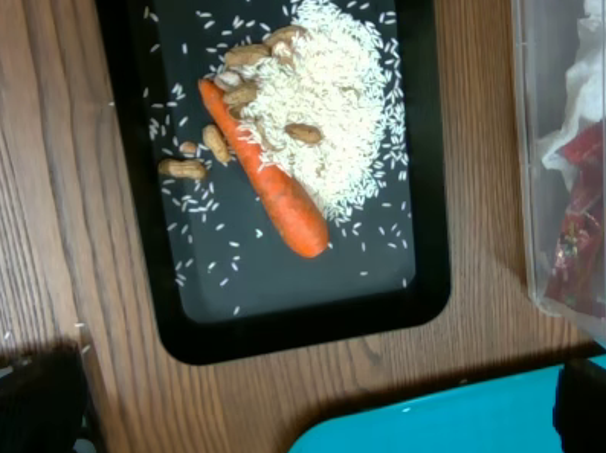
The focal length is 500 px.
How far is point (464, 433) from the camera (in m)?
0.392
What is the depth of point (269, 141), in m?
0.300
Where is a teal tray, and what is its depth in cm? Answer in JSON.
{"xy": [475, 429], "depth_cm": 39.3}
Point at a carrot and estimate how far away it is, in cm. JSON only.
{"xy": [298, 221], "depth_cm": 31.3}
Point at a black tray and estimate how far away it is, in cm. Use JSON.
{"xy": [309, 301], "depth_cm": 34.8}
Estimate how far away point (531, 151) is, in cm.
34.8
